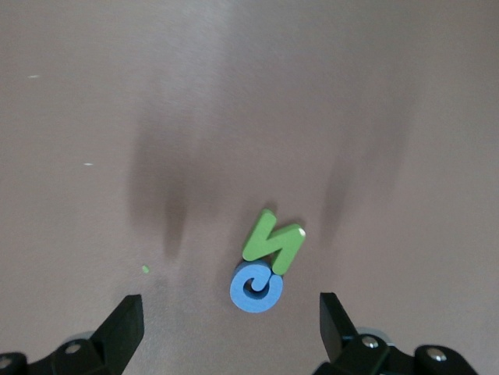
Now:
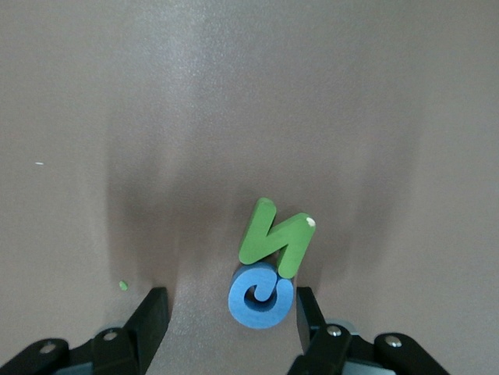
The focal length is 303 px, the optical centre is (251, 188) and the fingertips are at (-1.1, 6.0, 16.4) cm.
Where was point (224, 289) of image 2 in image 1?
[227, 279]
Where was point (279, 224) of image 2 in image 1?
[277, 231]
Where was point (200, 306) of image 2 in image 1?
[206, 291]
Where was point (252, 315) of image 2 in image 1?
[248, 301]
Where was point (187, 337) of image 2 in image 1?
[192, 314]
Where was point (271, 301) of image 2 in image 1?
[264, 291]
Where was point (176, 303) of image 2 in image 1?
[186, 287]
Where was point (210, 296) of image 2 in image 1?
[214, 284]
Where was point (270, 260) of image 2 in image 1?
[266, 259]
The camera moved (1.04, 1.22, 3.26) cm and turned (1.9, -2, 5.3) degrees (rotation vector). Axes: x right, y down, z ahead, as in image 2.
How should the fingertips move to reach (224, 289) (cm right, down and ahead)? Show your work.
Same point in image 1: (227, 279)
Lens distortion: small
Corrected for the turn = (227, 279) rotated by (-1.9, 2, -5.3) degrees = (246, 291)
Shift in x = 246 - 224 = 22 px
Pixels from centre = 246 - 251 = -5 px
Depth = (focal length × move right - pixels from centre × move ahead) / shift = (303 × 1.04 - (-5) × 3.26) / 22 = (315.12 - (-16.3)) / 22 = 331.42 / 22 = 15.1 cm
Right of the camera = (x - centre x) × depth / focal length = (224 - 251) × 15.1 / 303 = -1.3 cm
Down from the camera = (y - centre y) × depth / focal length = (289 - 188) × 15.1 / 303 = 5.0 cm
From the fingertips = (right, down, depth) - fingertips = (-1.3, 5.0, 15.1) - (-1.1, 6.0, 16.4) = (-0.2, -1.0, -1.3) cm
If I closed now, would that point be between the fingertips? maybe
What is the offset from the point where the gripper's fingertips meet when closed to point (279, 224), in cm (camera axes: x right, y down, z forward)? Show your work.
Same point in image 1: (277, 231)
Lens distortion: small
Corrected for the turn = (277, 231) rotated by (-1.9, 2, -5.3) degrees = (292, 238)
Shift in y = 238 - 224 = 14 px
Pixels from centre = 238 - 188 = 50 px
Depth = (focal length × move down - pixels from centre × move ahead) / shift = (303 × 1.22 - 50 × 3.26) / 14 = (369.66 - 163) / 14 = 206.66 / 14 = 14.8 cm
Right of the camera = (x - centre x) × depth / focal length = (279 - 251) × 14.8 / 303 = 1.4 cm
Down from the camera = (y - centre y) × depth / focal length = (224 - 188) × 14.8 / 303 = 1.8 cm
From the fingertips = (right, down, depth) - fingertips = (1.4, 1.8, 14.8) - (-1.1, 6.0, 16.4) = (2.5, -4.2, -1.6) cm
If I closed now, would that point be between the fingertips? no
